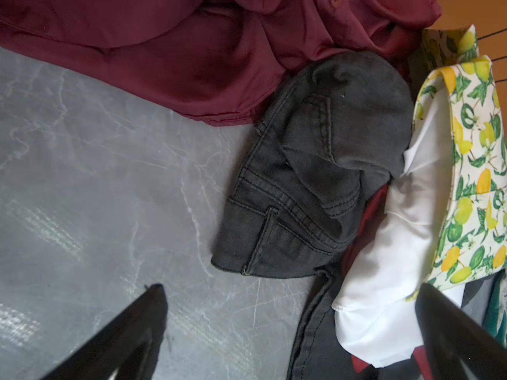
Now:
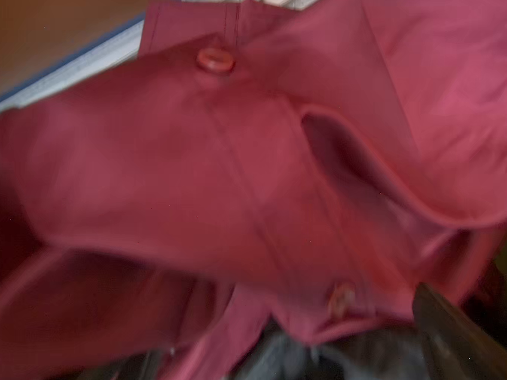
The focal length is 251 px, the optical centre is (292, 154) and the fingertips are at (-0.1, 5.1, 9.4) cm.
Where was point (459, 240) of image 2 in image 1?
[388, 30]
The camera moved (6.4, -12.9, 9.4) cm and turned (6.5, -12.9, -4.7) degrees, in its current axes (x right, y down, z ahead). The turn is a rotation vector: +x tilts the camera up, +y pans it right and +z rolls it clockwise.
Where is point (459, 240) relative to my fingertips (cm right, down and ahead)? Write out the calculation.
Match in image 1: (388, 30)
Lens distortion: small, but non-square pixels can throw off triangulation
Depth by eye: about 15.2 cm
Right of the camera: about 10.1 cm
Down from the camera: about 4.9 cm
From the fingertips = (right, down, depth) - fingertips = (10.1, 4.9, 15.2) - (-0.1, 5.1, 9.4) = (10.2, -0.2, 5.8) cm
Would the fingertips close on that exact spot? no
